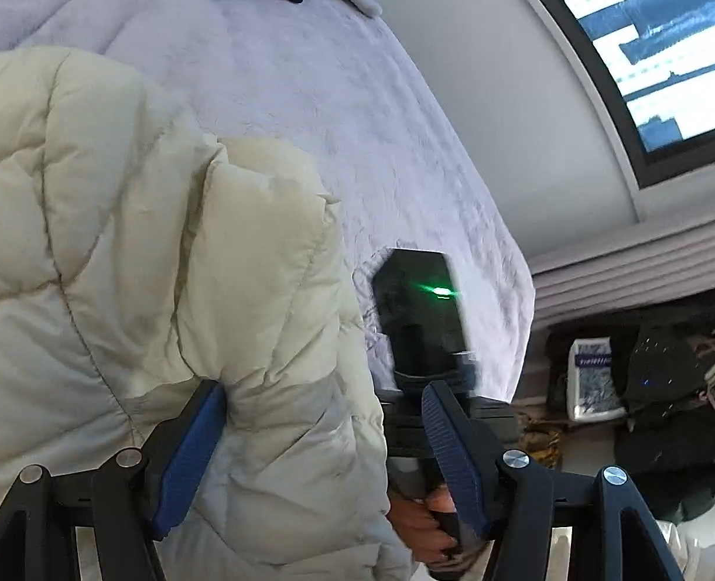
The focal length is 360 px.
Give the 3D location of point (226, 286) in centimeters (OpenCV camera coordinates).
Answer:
(-4.0, -0.1, 10.7)

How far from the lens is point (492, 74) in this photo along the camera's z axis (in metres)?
0.92

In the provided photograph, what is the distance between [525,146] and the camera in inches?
39.13

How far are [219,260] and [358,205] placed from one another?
0.26m

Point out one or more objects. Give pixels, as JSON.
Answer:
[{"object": "window", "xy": [673, 27]}]

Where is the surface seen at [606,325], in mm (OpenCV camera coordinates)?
(694, 95, 832)

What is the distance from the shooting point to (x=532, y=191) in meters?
1.06

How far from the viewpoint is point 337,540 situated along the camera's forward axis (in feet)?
0.36

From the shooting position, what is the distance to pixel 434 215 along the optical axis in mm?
449

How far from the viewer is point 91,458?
10.9 cm

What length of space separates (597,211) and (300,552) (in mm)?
1245

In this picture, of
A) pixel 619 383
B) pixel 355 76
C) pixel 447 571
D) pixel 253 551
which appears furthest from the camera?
pixel 619 383

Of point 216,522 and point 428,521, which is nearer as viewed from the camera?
point 216,522

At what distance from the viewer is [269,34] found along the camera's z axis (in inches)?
13.24

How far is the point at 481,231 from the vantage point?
0.52 metres

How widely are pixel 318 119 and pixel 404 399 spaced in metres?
0.28

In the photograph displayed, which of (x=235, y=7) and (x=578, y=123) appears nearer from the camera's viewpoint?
(x=235, y=7)

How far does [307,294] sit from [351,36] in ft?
1.69
